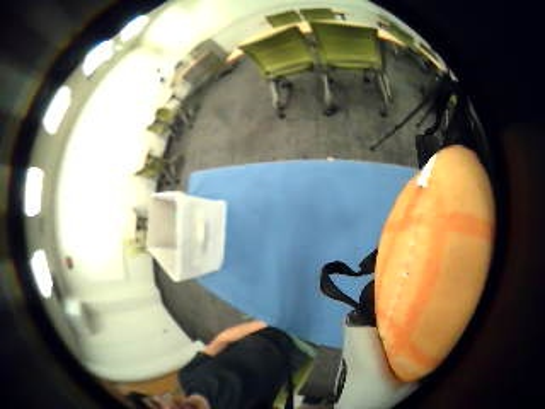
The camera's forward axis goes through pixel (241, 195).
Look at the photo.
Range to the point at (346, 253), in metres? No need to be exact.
0.22 m.
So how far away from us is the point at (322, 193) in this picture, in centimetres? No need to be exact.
27 cm.
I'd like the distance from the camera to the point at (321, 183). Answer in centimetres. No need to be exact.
28 cm.
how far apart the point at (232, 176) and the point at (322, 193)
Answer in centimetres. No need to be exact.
28 cm.
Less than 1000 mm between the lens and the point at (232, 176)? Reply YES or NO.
YES.
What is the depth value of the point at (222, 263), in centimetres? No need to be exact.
40 cm.
